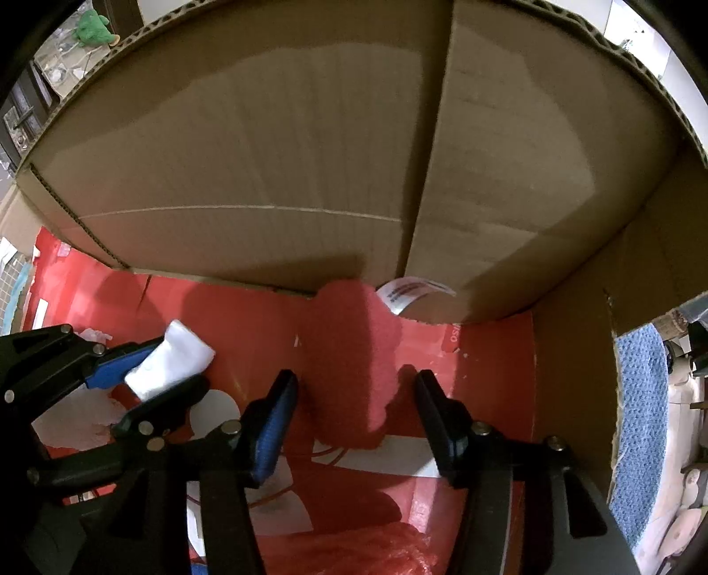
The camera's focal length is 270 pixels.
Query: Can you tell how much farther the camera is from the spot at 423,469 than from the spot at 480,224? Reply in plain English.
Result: Relative to the camera, the spot at 423,469 is deeper than the spot at 480,224 by 4.1 centimetres.
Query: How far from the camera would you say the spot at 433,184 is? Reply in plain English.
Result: The image puts the spot at 433,184 at a depth of 6.2 centimetres.
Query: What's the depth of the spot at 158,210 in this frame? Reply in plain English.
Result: The depth of the spot at 158,210 is 8.9 centimetres.
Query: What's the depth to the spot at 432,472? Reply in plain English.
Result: The image puts the spot at 432,472 at a depth of 11.0 centimetres.
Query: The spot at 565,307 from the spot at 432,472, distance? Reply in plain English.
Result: As the crow flies, the spot at 565,307 to the spot at 432,472 is 9.6 centimetres.
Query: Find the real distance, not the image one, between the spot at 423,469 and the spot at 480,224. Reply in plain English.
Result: The straight-line distance between the spot at 423,469 and the spot at 480,224 is 11.1 centimetres.
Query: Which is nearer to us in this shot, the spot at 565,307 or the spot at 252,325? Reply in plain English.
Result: Looking at the spot at 565,307 and the spot at 252,325, what sits nearer the lens is the spot at 565,307.
